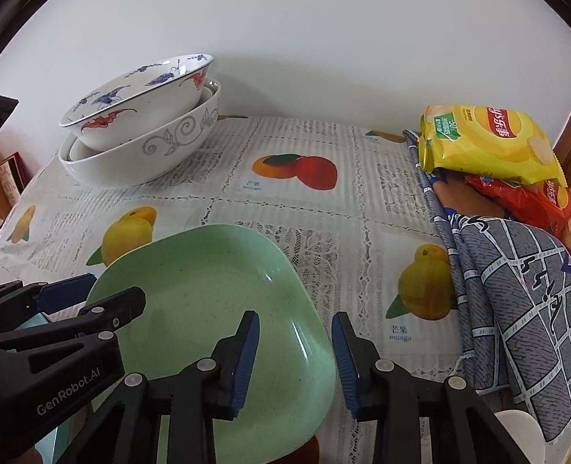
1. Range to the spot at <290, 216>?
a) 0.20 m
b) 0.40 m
a
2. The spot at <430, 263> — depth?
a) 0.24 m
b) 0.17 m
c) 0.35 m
b
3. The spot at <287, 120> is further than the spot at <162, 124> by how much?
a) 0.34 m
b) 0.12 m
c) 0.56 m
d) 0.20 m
b
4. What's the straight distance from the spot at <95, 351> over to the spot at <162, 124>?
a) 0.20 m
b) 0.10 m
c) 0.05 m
a
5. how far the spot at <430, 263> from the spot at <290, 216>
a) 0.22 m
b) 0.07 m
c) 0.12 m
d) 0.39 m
c
